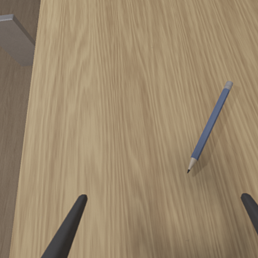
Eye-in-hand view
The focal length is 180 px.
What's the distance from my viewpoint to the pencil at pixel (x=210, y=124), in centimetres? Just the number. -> 20.6
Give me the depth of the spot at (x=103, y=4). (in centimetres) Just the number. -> 32.3
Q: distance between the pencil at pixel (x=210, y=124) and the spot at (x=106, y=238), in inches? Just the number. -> 6.8
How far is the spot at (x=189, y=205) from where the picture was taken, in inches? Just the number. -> 7.3
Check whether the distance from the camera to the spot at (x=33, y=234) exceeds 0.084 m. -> yes
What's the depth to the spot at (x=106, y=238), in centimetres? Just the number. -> 19.0
